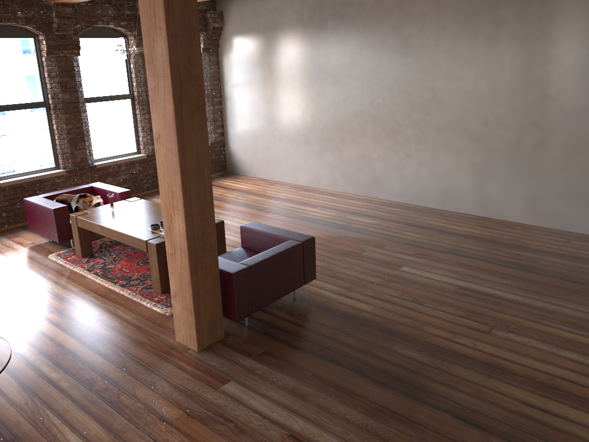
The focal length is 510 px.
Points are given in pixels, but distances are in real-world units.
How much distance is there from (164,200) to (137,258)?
244cm

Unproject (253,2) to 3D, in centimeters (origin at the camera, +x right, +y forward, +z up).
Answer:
(-72, 902, 345)

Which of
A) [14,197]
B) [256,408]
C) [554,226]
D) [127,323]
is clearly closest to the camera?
[256,408]

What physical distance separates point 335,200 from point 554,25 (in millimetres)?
3879

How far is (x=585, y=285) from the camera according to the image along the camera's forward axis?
5.02m

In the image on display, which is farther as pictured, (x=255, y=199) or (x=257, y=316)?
(x=255, y=199)

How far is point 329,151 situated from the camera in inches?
342

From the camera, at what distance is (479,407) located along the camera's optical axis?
11.0ft

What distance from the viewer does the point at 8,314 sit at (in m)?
4.86

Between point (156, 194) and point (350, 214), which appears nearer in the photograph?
point (350, 214)

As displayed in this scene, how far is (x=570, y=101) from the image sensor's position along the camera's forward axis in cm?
614

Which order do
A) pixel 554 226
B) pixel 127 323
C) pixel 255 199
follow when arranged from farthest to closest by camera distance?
pixel 255 199 > pixel 554 226 > pixel 127 323

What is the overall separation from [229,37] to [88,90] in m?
2.82

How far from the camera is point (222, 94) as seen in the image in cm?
1010

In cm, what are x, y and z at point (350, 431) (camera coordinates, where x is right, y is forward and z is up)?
(35, 319, -147)

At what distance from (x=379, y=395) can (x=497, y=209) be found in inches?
170

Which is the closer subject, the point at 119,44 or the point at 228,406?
the point at 228,406

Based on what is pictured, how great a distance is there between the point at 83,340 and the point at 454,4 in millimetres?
5962

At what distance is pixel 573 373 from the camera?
3673 mm

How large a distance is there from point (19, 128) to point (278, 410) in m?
6.18

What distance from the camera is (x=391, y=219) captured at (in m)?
7.20

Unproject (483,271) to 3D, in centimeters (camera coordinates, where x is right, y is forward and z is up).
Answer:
(200, 540, -79)

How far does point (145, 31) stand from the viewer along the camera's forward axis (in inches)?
142
